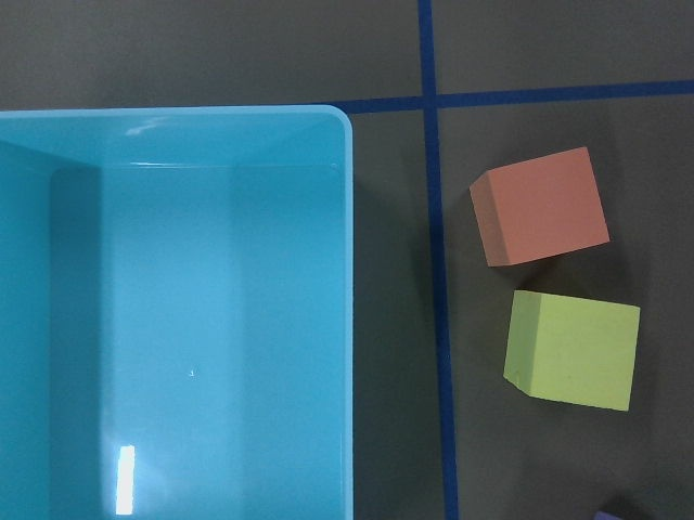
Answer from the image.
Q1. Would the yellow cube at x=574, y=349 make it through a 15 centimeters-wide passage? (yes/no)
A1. yes

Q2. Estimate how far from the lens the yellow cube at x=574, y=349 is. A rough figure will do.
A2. 31 centimeters

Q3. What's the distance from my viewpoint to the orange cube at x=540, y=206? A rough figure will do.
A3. 31 centimeters

